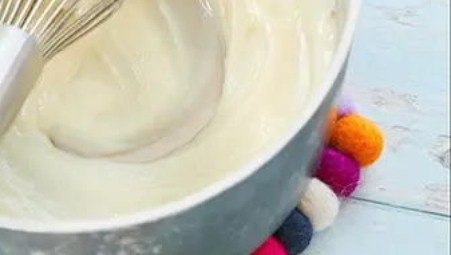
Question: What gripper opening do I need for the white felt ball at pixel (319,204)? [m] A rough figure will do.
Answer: about 0.02 meters

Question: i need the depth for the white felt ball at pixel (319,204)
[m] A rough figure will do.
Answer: about 0.69 meters

